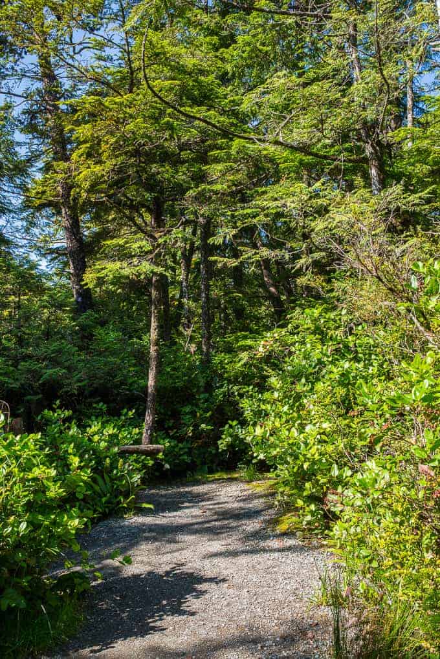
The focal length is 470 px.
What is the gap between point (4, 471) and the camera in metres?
2.85

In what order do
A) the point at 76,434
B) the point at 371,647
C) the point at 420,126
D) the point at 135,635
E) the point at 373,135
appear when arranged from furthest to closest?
the point at 420,126 > the point at 373,135 > the point at 76,434 > the point at 135,635 > the point at 371,647

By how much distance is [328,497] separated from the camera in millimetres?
3527

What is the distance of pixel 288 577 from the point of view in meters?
3.31

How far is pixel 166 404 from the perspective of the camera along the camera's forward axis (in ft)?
26.6

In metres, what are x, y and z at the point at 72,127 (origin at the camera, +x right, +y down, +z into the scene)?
(-1.94, -2.66, 6.18)

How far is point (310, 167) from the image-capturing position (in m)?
8.09

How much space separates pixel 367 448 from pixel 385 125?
5.83 meters

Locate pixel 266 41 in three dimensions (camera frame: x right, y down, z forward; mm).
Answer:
(822, -5061, 8234)

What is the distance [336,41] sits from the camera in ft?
20.6

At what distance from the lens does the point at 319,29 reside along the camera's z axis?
24.0 feet

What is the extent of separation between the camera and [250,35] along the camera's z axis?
8547 mm

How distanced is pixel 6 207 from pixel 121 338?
17.4 ft

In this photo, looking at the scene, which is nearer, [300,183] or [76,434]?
[76,434]

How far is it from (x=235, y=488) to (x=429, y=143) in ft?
18.9

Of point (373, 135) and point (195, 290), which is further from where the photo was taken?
point (195, 290)

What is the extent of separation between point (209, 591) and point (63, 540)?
108 centimetres

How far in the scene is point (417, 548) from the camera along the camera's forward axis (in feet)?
7.93

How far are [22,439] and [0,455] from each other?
0.15m

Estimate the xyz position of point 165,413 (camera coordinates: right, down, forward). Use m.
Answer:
(-0.93, 1.42, 7.95)

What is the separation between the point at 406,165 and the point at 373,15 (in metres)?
2.48

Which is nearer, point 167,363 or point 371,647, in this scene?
point 371,647

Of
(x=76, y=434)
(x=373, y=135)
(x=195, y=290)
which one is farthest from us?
(x=195, y=290)
